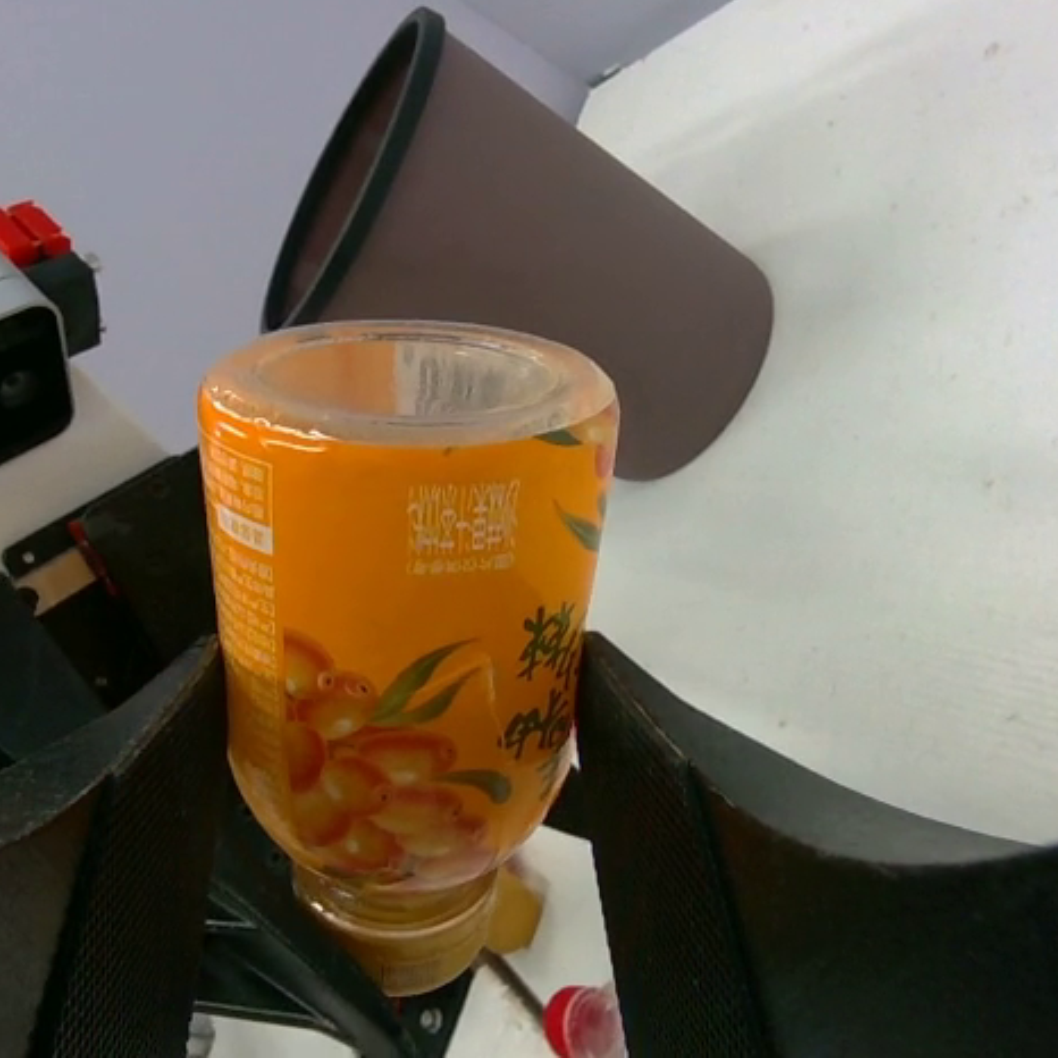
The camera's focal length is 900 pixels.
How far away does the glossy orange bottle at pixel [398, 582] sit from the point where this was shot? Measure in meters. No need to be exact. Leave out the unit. 0.11
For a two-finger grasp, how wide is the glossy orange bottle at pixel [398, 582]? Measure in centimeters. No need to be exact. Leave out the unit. 5
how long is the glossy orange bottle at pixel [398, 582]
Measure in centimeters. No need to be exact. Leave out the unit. 12
